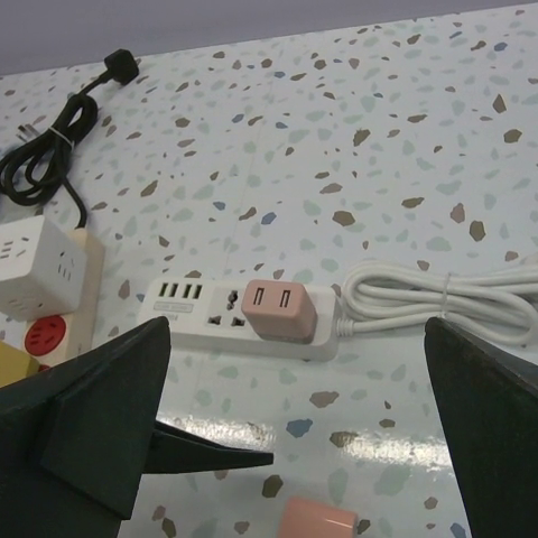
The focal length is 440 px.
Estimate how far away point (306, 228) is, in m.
0.398
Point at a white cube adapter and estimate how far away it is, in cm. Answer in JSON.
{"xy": [26, 268], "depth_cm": 32.1}
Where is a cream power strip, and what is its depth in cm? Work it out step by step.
Pixel: (203, 308)
Endpoints: (235, 352), (241, 281)
Apparent size = sqrt((241 - 235)^2 + (352 - 281)^2) = 71 px
Actual size: about 5.5 cm
Depth = focal length * actual size / apparent size = 440 * 5.5 / 71 = 34.1 cm
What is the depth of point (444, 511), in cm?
26.5
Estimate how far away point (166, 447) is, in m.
0.206
